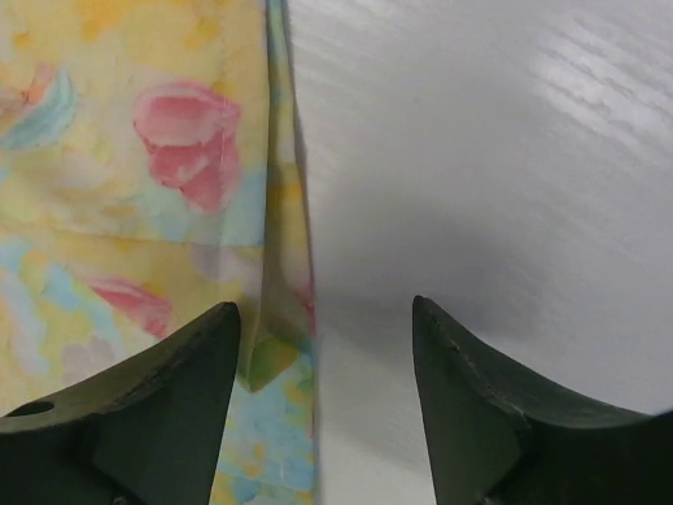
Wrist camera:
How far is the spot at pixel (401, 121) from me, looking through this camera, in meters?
0.136 m or so.
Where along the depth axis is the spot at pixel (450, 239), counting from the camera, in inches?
Approximately 5.7 in.
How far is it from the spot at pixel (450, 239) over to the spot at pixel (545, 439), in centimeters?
Around 9.5 cm.
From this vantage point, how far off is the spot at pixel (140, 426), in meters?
Estimated at 0.079 m.
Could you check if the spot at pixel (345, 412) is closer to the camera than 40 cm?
Yes.
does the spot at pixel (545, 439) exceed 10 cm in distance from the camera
No.
